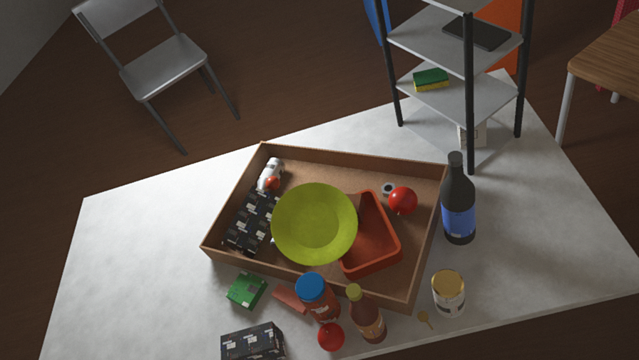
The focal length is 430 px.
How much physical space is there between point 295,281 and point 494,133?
705mm

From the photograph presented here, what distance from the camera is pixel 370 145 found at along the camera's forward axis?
137.5 centimetres

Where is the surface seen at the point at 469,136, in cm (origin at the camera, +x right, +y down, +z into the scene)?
(37.4, -10.9, 108.2)

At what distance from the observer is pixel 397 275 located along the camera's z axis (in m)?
1.08

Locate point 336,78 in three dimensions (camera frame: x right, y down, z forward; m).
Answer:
(0.106, -0.611, 2.631)

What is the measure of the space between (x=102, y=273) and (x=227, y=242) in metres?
0.48

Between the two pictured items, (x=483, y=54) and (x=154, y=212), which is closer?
(x=483, y=54)

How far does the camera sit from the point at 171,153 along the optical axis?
2635mm

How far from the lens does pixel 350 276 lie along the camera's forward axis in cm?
108.8

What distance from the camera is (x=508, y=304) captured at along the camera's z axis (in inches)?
38.13

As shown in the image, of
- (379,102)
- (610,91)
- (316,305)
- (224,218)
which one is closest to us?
(316,305)

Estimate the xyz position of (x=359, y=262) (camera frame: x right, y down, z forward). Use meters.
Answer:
(0.105, 0.214, 1.128)

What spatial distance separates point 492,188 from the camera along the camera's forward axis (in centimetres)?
116.0

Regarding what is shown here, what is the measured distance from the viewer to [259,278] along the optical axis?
1.16 meters

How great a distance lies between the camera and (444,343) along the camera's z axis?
1.55m

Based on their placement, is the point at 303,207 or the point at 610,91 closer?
the point at 303,207

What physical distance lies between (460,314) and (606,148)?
1.32 metres

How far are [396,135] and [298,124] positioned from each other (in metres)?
1.18

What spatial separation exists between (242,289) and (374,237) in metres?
0.38

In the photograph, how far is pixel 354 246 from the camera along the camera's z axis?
3.808ft

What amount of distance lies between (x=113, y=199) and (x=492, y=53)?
51.81 inches

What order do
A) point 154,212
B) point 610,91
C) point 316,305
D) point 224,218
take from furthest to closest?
point 610,91, point 154,212, point 224,218, point 316,305

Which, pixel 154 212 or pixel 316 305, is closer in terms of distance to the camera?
pixel 316 305
